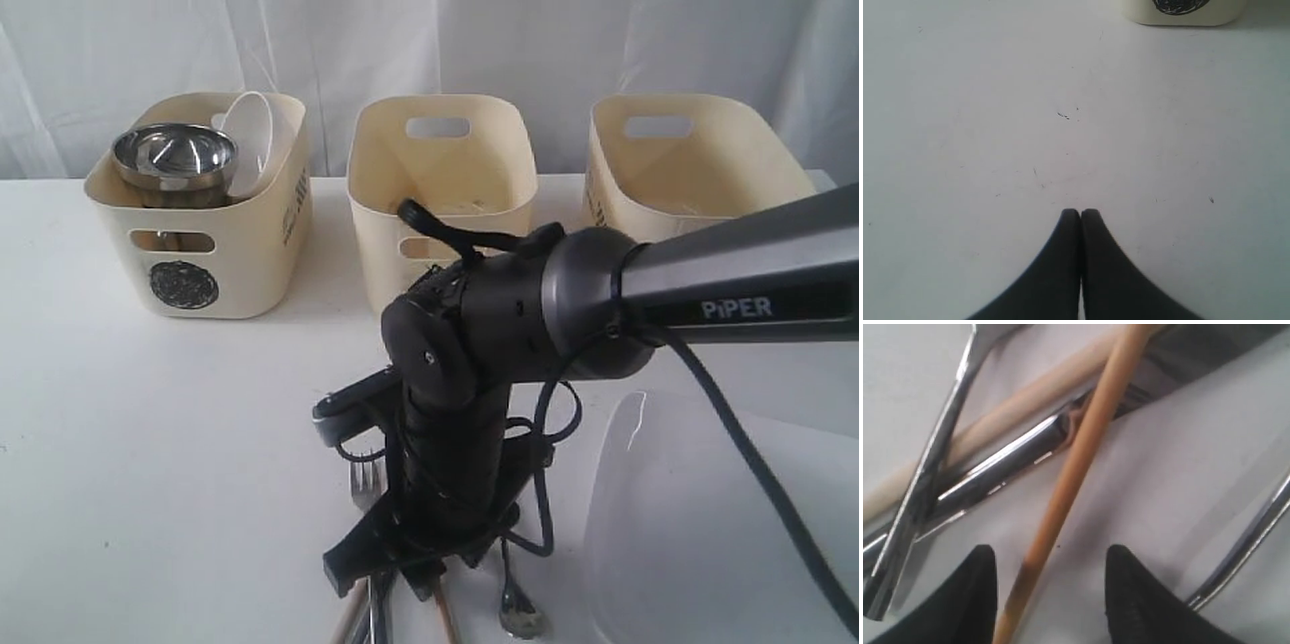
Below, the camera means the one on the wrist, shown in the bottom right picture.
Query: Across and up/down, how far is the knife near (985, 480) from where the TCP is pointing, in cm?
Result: 2 centimetres left / 3 centimetres up
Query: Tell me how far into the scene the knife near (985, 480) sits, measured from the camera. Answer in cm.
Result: 13 centimetres
